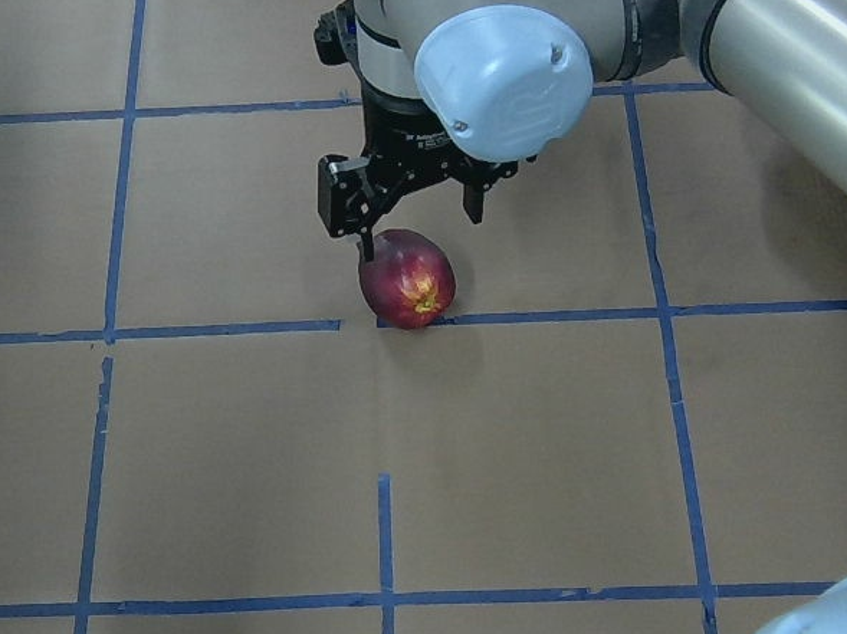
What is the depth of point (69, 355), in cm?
89.2
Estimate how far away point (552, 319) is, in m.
0.87
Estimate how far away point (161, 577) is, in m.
0.80
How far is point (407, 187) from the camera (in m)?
0.71
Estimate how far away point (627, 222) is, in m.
0.91
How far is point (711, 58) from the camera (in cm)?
48.0
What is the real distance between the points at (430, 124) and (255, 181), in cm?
34.1
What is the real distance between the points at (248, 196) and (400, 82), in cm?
35.8
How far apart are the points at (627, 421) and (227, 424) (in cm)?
33.6
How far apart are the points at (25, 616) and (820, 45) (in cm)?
68.7
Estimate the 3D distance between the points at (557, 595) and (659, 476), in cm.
13.1
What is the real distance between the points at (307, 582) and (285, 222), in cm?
33.5
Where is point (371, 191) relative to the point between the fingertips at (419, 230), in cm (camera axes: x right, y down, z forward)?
-3.8, -2.1, -6.2
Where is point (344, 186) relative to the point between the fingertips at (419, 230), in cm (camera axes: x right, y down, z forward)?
-5.7, -2.1, -9.4
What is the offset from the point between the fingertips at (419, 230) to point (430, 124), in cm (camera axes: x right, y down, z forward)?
-0.1, -5.3, -14.5
